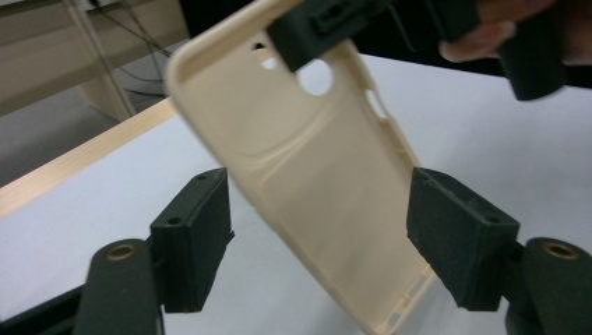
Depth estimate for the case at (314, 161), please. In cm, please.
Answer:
14.4
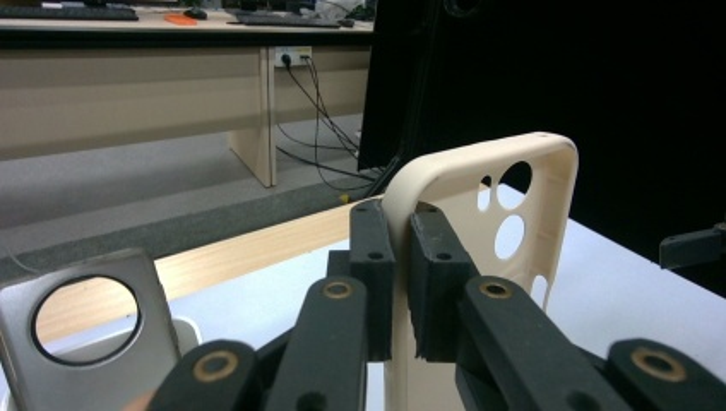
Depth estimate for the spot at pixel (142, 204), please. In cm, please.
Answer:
168.4
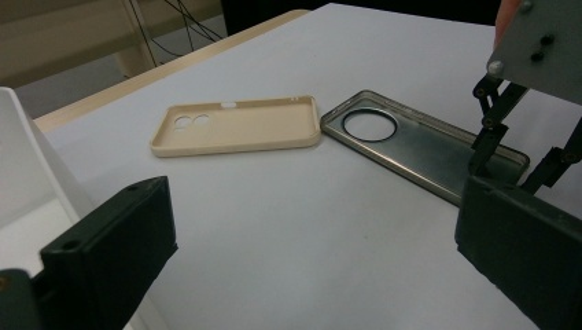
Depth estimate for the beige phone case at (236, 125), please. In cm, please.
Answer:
31.8
